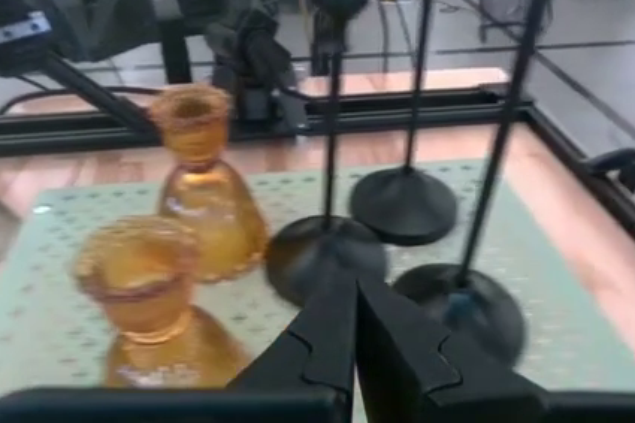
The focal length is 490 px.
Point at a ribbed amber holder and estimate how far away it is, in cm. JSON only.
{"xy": [206, 196], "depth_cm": 24.7}
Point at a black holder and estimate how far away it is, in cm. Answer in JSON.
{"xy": [402, 205], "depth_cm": 27.7}
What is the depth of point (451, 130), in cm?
64.8
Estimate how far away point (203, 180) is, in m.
0.24
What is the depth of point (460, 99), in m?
0.69
